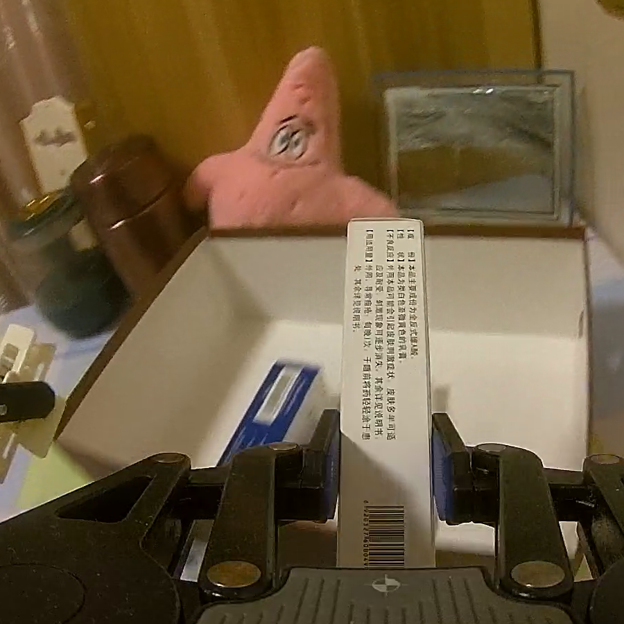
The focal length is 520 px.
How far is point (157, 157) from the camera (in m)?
0.486
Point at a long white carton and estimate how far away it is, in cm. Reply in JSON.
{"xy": [384, 526], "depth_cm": 11.5}
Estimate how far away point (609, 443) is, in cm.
35.0
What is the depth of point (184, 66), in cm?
48.6
